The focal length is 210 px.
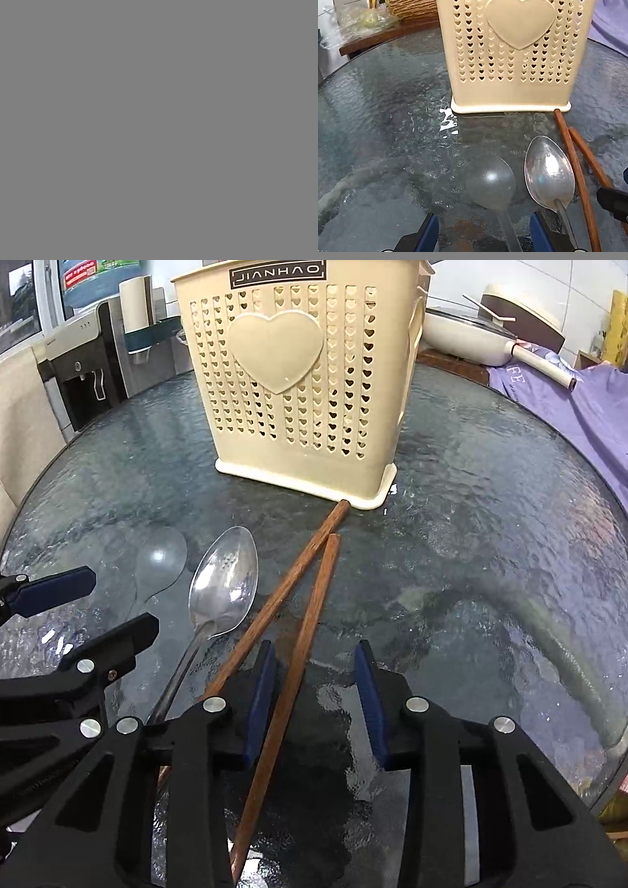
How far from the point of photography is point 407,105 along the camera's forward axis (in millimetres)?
245

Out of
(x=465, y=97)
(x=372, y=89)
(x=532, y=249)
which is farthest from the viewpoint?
(x=372, y=89)

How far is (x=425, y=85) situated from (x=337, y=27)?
727 mm

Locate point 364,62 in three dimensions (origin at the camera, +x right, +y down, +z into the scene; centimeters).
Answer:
(-25.2, -15.8, 41.8)

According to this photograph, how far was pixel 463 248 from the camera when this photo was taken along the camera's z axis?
4.44 inches

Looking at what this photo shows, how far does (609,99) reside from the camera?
0.241 m

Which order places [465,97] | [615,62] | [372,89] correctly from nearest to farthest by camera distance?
1. [465,97]
2. [372,89]
3. [615,62]

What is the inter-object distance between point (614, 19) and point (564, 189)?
3.137 ft

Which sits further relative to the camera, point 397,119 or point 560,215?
point 397,119

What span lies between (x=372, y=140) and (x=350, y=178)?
0.168 feet

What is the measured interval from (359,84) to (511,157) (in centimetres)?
30.2

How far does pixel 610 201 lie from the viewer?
0.109 metres

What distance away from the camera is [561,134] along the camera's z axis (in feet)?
0.608

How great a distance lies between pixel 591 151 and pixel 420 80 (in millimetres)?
247

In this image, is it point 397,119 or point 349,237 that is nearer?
point 349,237

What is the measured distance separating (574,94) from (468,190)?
194 millimetres

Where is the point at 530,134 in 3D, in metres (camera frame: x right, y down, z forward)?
(0.055, 0.007, 0.190)

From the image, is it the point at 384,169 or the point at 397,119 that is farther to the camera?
the point at 397,119

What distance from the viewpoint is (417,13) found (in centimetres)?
71.0

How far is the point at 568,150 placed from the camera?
0.164 meters

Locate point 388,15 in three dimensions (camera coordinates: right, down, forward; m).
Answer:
(-0.358, -0.484, 0.730)

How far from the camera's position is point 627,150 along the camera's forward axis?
16.7cm

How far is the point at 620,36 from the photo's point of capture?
0.592 meters
